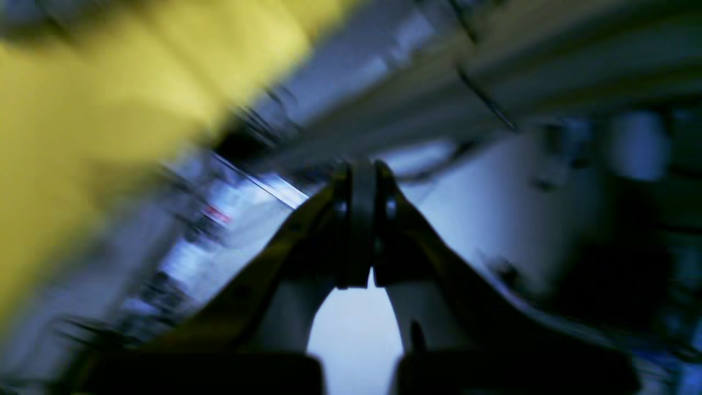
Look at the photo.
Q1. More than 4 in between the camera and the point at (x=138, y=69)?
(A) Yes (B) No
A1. A

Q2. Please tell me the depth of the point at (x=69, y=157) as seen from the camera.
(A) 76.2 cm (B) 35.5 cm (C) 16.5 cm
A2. C

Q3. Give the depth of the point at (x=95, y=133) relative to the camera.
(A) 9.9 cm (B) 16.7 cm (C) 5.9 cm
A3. B

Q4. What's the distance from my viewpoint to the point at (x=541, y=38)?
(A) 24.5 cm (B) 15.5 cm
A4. B

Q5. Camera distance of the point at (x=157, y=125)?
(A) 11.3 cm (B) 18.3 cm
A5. B

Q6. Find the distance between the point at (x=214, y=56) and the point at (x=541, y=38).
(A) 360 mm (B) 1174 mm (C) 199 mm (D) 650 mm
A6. C

